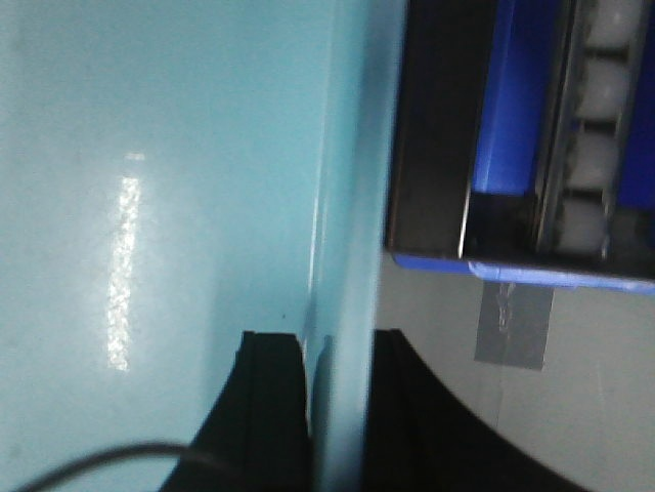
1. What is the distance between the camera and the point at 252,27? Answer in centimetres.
18.8 cm.
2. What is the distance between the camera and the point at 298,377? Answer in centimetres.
9.5 cm.
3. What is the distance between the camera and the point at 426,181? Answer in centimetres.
25.0 cm.
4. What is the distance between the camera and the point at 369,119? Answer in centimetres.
10.0 cm.
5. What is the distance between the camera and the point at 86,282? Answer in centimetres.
18.9 cm.
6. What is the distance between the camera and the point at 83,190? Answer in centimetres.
18.7 cm.
